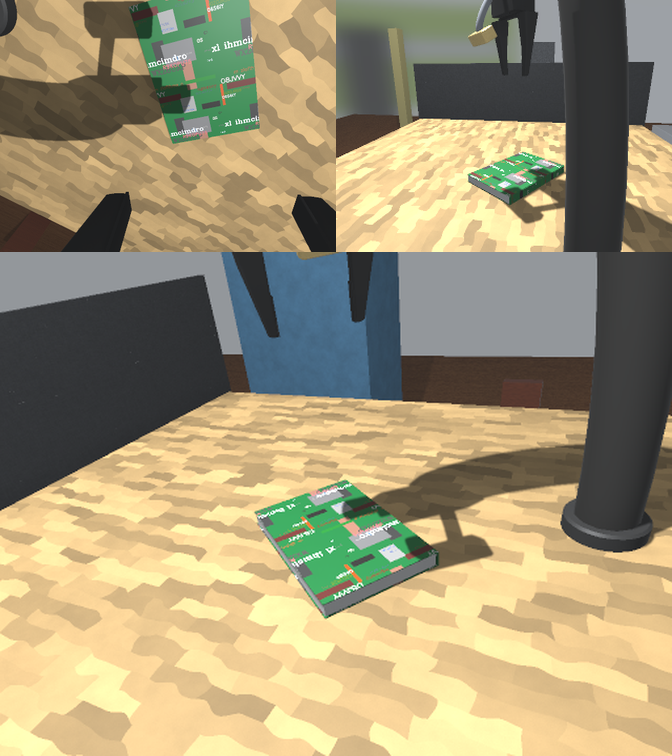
Is it the case that the surface at (x=196, y=174) lies farther from the camera than the book @ (x=200, y=65)? Reply YES or NO.
YES.

I'm trying to figure out if the surface at (x=48, y=5) or the surface at (x=324, y=198) is closer to the camera. Which?
The surface at (x=48, y=5).

Give the 3D distance separating the book @ (x=200, y=65) and the surface at (x=328, y=142).
26.1 cm.

Give the 3D distance separating the surface at (x=166, y=31) and the surface at (x=196, y=174).
26.3 cm.

How much more depth does the surface at (x=193, y=221) have than the surface at (x=328, y=142)?
13.7 cm.

Distance of the surface at (x=166, y=31) from the lens?
27.8 cm.

Now find how far the surface at (x=32, y=25) is from the surface at (x=324, y=198).
58.9 cm.

